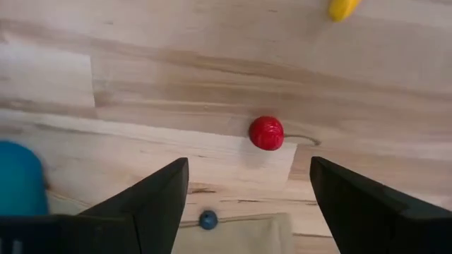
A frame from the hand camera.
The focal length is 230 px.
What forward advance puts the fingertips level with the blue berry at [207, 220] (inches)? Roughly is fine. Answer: Approximately 2 inches
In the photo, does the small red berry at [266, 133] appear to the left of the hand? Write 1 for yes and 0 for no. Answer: 0
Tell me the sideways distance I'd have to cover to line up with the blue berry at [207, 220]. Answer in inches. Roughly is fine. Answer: Left by 1 inch
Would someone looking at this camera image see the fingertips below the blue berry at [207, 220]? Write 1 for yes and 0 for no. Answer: 0
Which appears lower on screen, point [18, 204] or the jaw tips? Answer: Point [18, 204]
